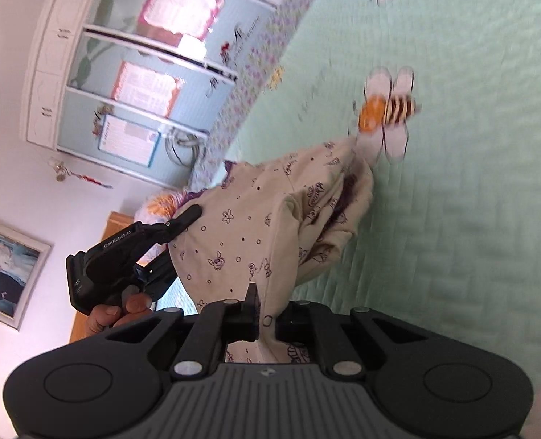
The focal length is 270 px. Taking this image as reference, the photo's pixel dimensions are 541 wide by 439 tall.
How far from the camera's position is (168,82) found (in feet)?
6.874

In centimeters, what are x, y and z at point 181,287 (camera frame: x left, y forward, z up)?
(33.2, 95.1, -25.2)

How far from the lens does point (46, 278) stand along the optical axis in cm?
139.6

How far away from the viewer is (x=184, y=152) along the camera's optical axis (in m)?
2.570

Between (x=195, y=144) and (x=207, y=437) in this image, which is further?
(x=195, y=144)

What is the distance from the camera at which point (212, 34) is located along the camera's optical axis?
185.5 cm

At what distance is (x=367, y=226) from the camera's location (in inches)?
9.45

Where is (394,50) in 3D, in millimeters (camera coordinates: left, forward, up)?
(-153, 263, 211)

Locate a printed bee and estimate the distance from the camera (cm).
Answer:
(388, 112), 25.4 cm

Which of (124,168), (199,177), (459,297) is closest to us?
(459,297)

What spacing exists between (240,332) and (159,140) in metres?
2.707

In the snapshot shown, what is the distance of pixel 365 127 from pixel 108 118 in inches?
105.64

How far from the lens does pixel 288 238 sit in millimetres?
123

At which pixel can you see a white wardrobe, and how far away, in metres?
(123, 79), 1.980 metres

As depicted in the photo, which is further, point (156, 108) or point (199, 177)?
point (156, 108)

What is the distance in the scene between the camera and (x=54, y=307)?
1.314m

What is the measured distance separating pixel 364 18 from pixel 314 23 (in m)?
0.274

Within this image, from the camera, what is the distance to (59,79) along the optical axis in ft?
5.720

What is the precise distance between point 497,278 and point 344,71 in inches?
14.16
